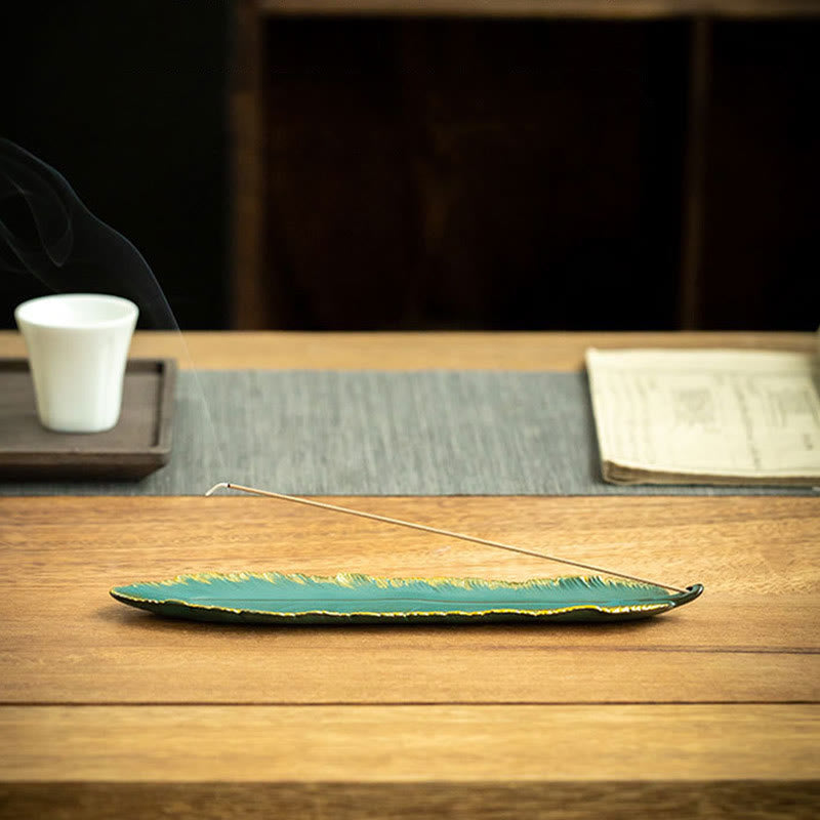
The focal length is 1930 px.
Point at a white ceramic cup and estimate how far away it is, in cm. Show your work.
Location: (78, 358)
Endpoints: (76, 293), (80, 432)
Apparent size = √((80 - 76)² + (432 - 293)²) = 139 px
Real size ≈ 7.0 cm
Distance from the camera = focal length × real size / apparent size = 1930 × 7.0 / 139 = 97.2 cm
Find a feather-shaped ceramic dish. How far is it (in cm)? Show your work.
Location: (398, 601)
Endpoints: (111, 592), (693, 597)
Apparent size = √((693 - 111)² + (597 - 592)²) = 582 px
Real size ≈ 25.4 cm
Distance from the camera = focal length × real size / apparent size = 1930 × 25.4 / 582 = 84.2 cm
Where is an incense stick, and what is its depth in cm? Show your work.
Location: (431, 530)
Endpoints: (213, 485), (685, 591)
Apparent size = √((685 - 213)² + (591 - 485)²) = 484 px
Real size ≈ 21.6 cm
Distance from the camera = focal length × real size / apparent size = 1930 × 21.6 / 484 = 86.1 cm
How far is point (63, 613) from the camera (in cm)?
83.9
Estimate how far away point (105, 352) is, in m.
0.969
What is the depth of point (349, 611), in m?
0.832
